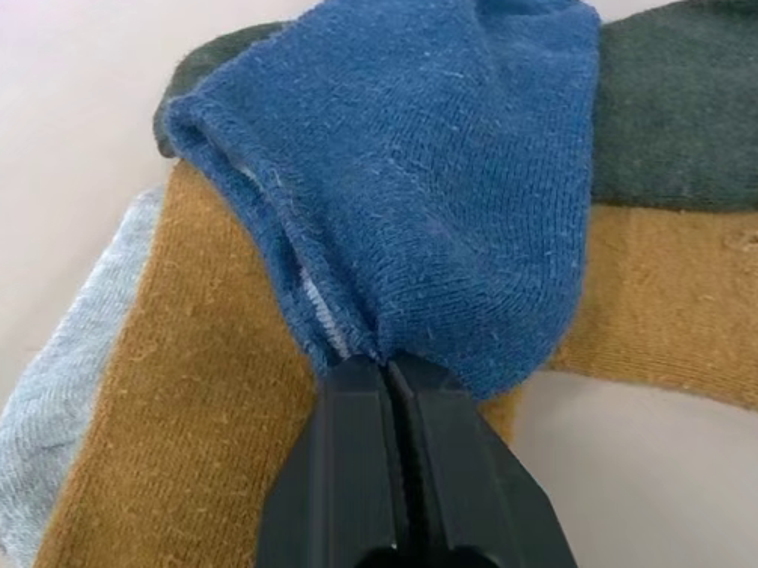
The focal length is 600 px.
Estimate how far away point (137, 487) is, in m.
0.090
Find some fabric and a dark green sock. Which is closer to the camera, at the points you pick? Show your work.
Fabric: pixel (392, 145), depth: about 11.6 cm
Dark green sock: pixel (704, 86), depth: about 13.7 cm
Depths: 11.6 < 13.7
Closer to the camera: fabric
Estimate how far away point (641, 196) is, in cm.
12.4
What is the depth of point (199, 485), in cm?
9.1
